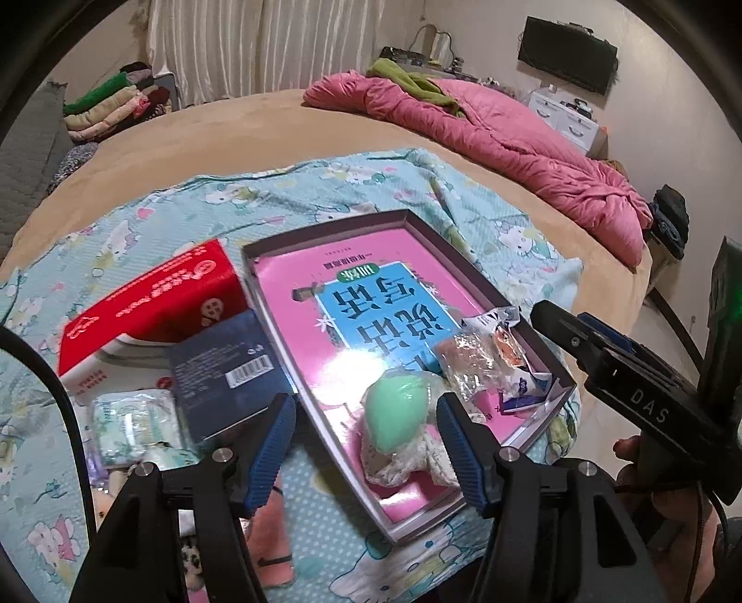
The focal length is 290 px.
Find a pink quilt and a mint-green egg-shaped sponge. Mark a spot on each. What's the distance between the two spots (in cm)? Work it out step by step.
Pink quilt: pixel (503, 135), depth ≈ 62.7 cm
Mint-green egg-shaped sponge: pixel (395, 400), depth ≈ 17.0 cm
Gap in the image plane ≈ 70.9 cm
Depth gap = 62.7 - 17.0 = 45.7 cm
Straight-line distance = √(gap in the image plane² + depth gap²) = √(70.9² + 45.7²) = 84.4 cm
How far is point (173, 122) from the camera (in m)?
0.776
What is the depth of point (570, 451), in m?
0.226
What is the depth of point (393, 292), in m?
0.299
